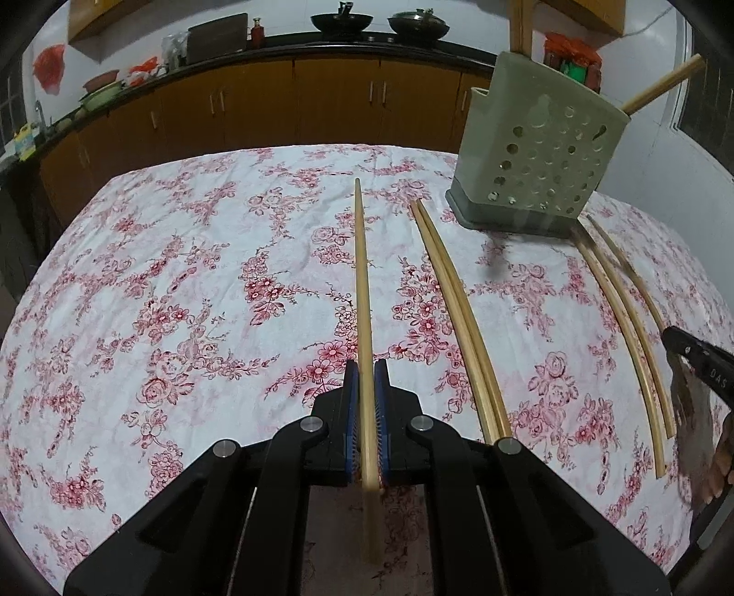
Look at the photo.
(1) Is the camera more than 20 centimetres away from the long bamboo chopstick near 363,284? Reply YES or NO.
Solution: NO.
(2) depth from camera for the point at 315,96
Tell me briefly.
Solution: About 103.0 centimetres.
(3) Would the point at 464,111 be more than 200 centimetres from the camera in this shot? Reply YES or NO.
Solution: NO.
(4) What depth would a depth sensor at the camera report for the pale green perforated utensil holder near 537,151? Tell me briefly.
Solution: 15.8 centimetres, roughly.
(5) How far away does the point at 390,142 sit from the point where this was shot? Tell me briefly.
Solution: Close to 123.2 centimetres.
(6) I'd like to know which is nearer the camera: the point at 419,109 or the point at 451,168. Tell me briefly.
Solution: the point at 451,168
